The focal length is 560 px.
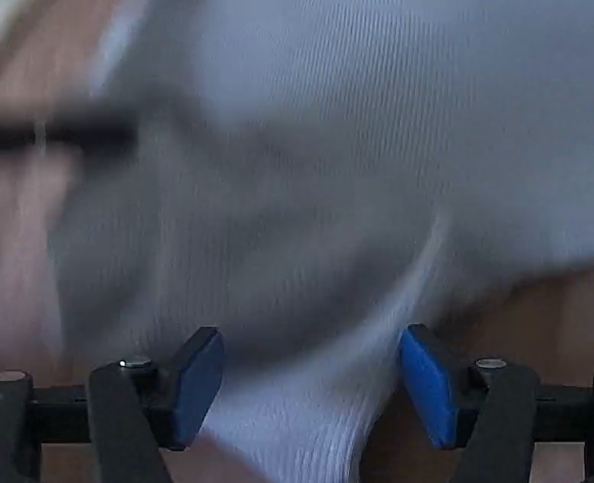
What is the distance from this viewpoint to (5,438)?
0.232ft

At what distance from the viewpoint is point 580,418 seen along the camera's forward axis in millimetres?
87

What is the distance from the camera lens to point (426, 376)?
4.29 inches

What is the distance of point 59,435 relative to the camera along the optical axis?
0.298 ft

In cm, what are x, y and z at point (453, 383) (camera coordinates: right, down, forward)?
(2.7, 2.5, 9.7)

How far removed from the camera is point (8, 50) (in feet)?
1.69

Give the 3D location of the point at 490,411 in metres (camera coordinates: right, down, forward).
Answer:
(0.029, 0.026, 0.081)

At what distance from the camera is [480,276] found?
0.16m

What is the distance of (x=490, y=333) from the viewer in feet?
0.51

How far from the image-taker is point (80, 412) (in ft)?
0.29

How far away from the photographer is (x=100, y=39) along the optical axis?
411 millimetres

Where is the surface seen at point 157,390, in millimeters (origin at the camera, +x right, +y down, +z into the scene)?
(-25, 27, 99)
